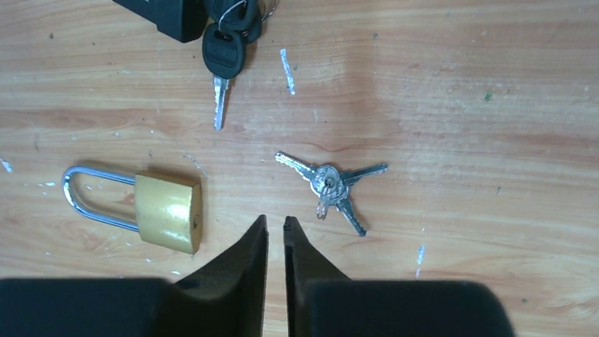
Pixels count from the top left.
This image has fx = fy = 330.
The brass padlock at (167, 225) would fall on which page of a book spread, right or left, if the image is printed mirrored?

right

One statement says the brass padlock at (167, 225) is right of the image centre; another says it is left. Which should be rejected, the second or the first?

the first

